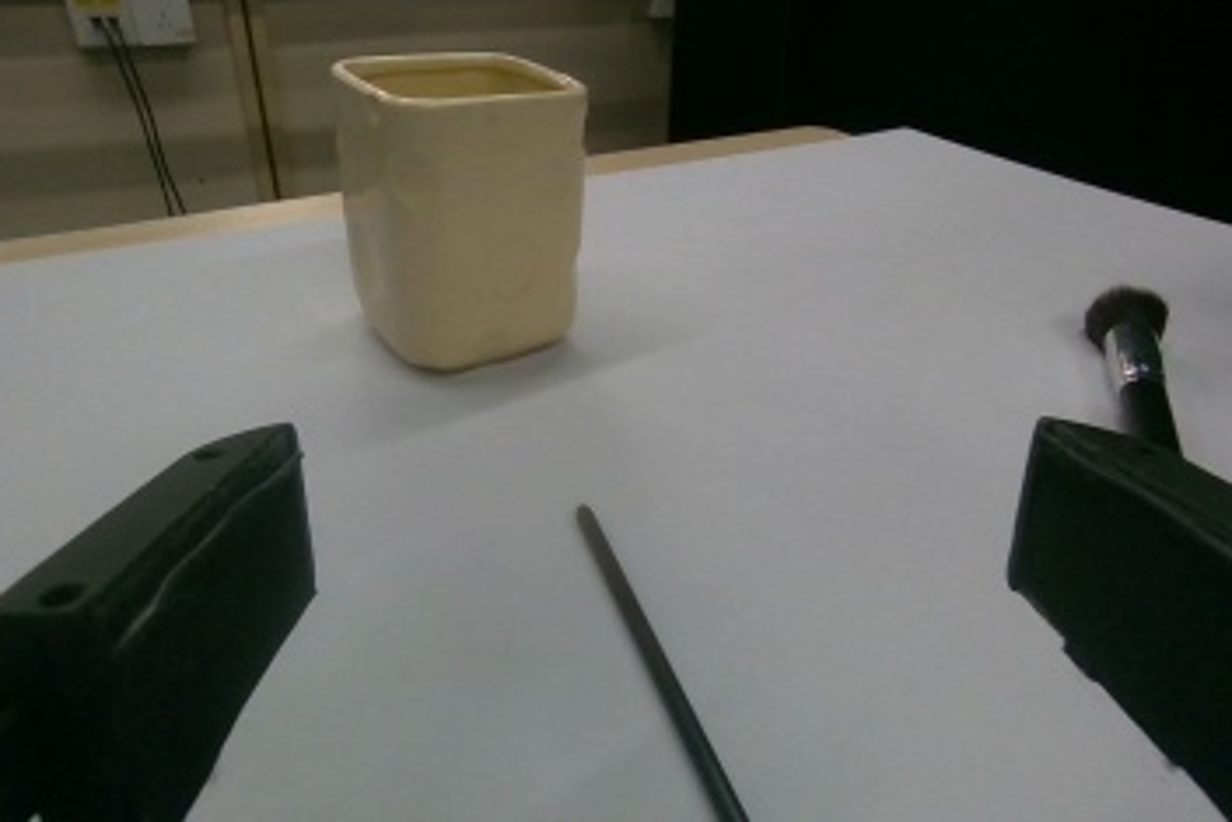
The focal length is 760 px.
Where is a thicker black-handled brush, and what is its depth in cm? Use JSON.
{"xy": [1128, 309], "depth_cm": 35.2}
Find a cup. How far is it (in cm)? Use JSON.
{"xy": [456, 120], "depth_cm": 25.4}
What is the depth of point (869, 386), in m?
0.327
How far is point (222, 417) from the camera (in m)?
0.282
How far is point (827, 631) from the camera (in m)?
0.215
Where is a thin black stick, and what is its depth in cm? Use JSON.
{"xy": [673, 697], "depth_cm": 19.3}
